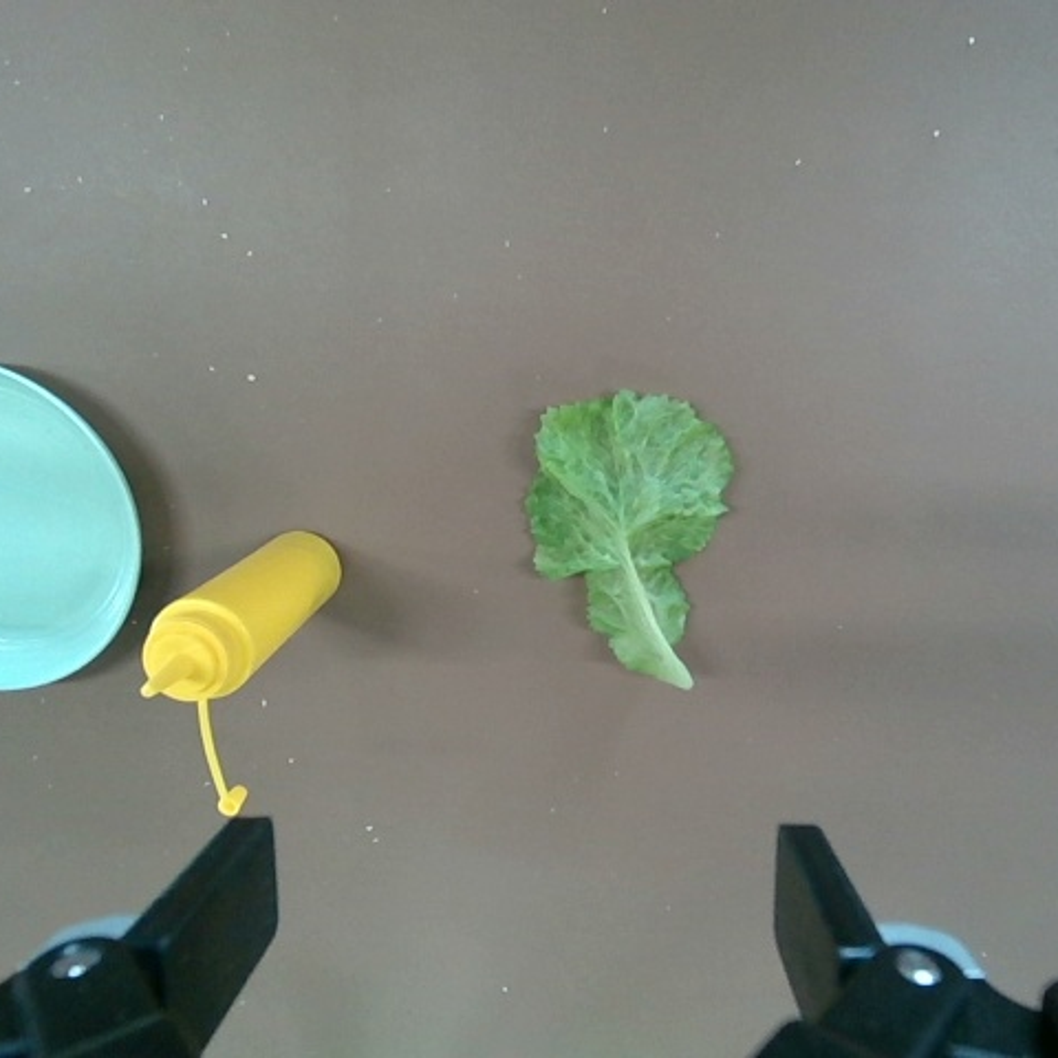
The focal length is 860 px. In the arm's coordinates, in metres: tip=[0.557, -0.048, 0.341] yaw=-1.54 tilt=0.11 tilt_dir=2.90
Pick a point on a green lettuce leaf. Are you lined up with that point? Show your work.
Green lettuce leaf: pixel (624, 505)
Spot straight below the gripper: (582, 509)
Error right in the image ≈ 0.023 m
Error up in the image ≈ 0.003 m
Image right, in the arm's axes = (cos(yaw), sin(yaw)) = (cos(-1.54), sin(-1.54)) = (0.031, -1.000)
Image up, in the arm's axes = (-sin(yaw), cos(yaw)) = (1.000, 0.031)
Move = error right × image right + error up × image up = 0.023 × (0.031, -1.000) + 0.003 × (1.000, 0.031) = (0.004, -0.023) m
Target = tip + move = (0.557, -0.048) + (0.004, -0.023) = (0.561, -0.071) m
Length of the move = √(0.004² + (-0.023)²) = 0.023 m
Lined up (within 0.02 m)? 0.023 ≥ 0.02, so no
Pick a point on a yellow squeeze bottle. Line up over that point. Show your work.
Yellow squeeze bottle: pixel (214, 633)
Spot straight below the gripper: (582, 509)
Error right in the image ≈ -0.156 m
Error up in the image ≈ -0.028 m
Image right, in the arm's axes = (cos(yaw), sin(yaw)) = (cos(-1.54), sin(-1.54)) = (0.031, -1.000)
Image up, in the arm's axes = (-sin(yaw), cos(yaw)) = (1.000, 0.031)
Move = error right × image right + error up × image up = -0.156 × (0.031, -1.000) + (-0.028) × (1.000, 0.031) = (-0.033, 0.155) m
Target = tip + move = (0.557, -0.048) + (-0.033, 0.155) = (0.524, 0.107) m
Length of the move = √((-0.033)² + 0.155²) = 0.158 m
Lined up before the move (within 0.02 m)? 0.158 ≥ 0.02, so no
